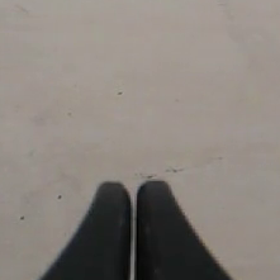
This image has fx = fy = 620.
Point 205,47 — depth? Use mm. The camera is 433 millimetres from point 205,47.
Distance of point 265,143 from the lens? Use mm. Around 365 millimetres.
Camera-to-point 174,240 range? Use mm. Estimated at 95 millimetres.
